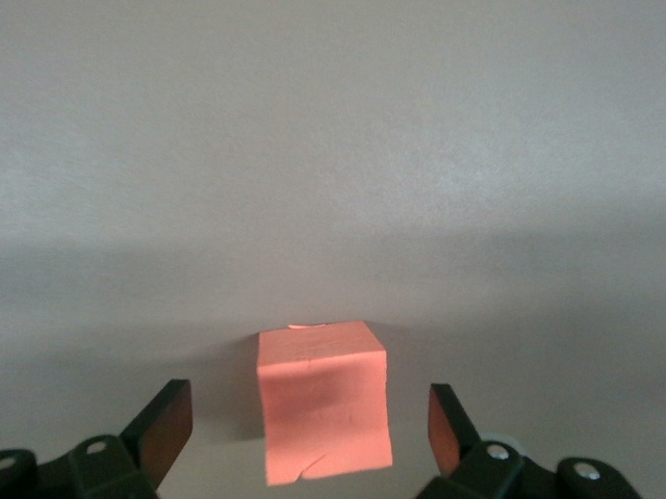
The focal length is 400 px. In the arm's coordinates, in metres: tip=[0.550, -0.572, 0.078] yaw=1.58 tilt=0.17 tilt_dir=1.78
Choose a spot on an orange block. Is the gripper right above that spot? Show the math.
Orange block: at (325, 399)
Going straight down, the gripper lands at: (306, 389)
Error right in the image ~ 0.008 m
Error up in the image ~ -0.005 m
Image right, in the arm's axes = (cos(yaw), sin(yaw)) = (cos(1.58), sin(1.58)) = (-0.009, 1.000)
Image up, in the arm's axes = (-sin(yaw), cos(yaw)) = (-1.000, -0.009)
Move = error right * image right + error up * image up = 0.008 * (-0.009, 1.000) + (-0.005) * (-1.000, -0.009) = (0.005, 0.008) m
Goal = tip + move = (0.550, -0.572) + (0.005, 0.008) = (0.555, -0.564) m
Length of the move = sqrt(0.005**2 + 0.008**2) = 0.009 m
Lined up (within 0.02 m)? 0.009 < 0.02, so yes
